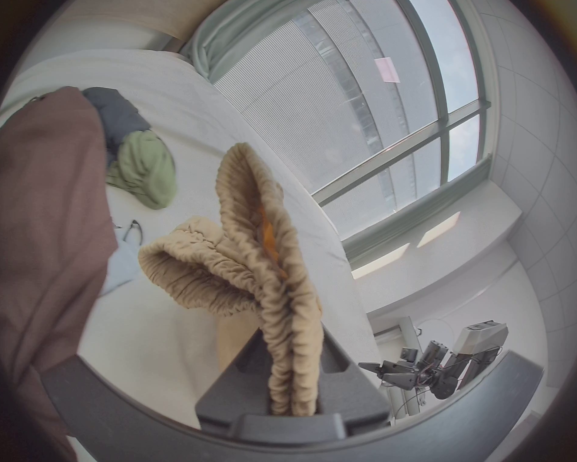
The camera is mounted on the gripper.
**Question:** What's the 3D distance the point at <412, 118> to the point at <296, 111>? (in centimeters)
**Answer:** 109.1 cm

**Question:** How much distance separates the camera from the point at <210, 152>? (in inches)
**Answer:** 14.4 in

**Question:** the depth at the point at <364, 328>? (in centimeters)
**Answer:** 79.2 cm

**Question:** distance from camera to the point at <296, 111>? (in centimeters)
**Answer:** 97.1 cm

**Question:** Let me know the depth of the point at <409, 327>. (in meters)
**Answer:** 1.530 m

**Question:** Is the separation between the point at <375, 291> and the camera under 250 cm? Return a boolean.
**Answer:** true

